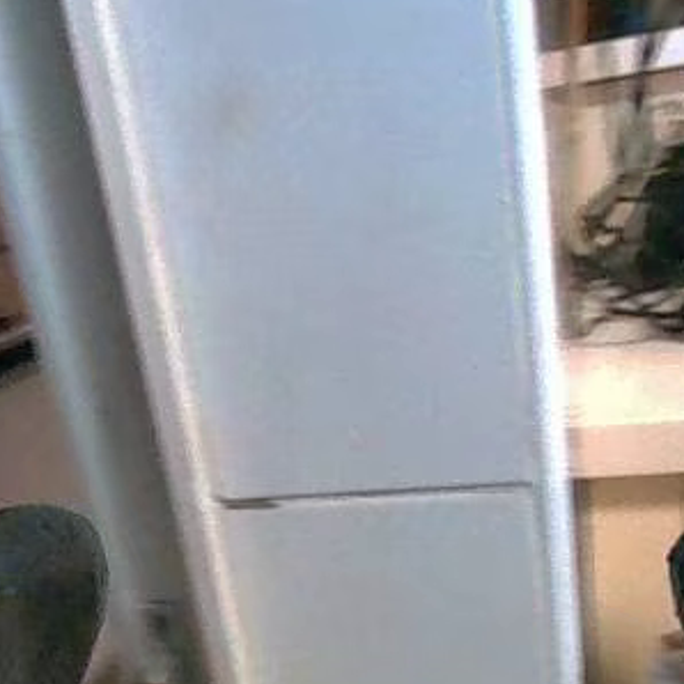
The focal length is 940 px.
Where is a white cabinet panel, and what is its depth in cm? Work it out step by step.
Location: (315, 255)
Edges: (85, 474), (566, 437)
Span in the image = sqrt((566 - 85)^2 + (474 - 437)^2) = 482 px
Real span: about 16.9 cm
Depth = focal length * real span / span in the image = 940 * 16.9 / 482 = 33.0 cm
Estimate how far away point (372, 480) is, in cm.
32.7
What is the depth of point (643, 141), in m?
0.852
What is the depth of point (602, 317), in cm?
71.0
